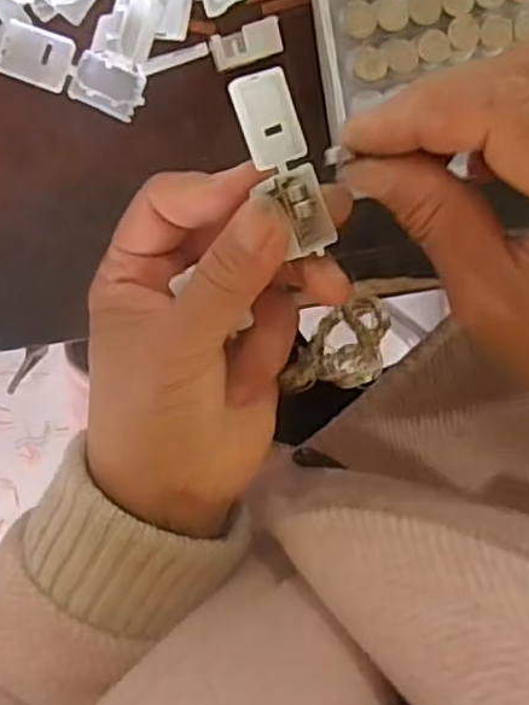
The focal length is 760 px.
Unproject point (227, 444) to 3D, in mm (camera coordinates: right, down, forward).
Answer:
(-13, 32, 263)

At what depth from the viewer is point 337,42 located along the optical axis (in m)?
0.280

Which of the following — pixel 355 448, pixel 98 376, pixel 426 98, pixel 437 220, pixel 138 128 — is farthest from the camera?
pixel 355 448

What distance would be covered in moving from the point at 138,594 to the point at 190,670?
38 millimetres

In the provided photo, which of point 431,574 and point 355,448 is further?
point 355,448

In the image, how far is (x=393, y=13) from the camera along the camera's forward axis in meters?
0.275

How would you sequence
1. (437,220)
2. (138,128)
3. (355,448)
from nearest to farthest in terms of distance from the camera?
(437,220), (138,128), (355,448)

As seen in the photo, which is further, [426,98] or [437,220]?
[437,220]

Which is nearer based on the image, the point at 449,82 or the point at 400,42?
the point at 449,82

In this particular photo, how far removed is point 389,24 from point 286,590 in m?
0.205

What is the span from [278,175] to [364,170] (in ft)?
0.088

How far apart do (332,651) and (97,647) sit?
8.9cm

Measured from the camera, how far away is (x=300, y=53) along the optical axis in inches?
11.47

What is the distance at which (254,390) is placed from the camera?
0.266 meters

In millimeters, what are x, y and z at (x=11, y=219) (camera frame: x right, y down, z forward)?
(-103, -54, 299)

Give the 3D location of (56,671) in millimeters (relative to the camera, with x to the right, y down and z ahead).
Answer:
(-76, 117, 273)

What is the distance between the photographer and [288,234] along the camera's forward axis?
0.225 m

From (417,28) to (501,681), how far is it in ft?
0.695

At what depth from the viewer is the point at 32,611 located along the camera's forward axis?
27.4cm

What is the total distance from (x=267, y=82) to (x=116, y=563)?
0.541 feet

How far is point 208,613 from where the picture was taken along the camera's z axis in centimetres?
27.0

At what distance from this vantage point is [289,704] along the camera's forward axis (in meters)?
0.223

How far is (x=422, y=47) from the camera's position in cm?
27.6
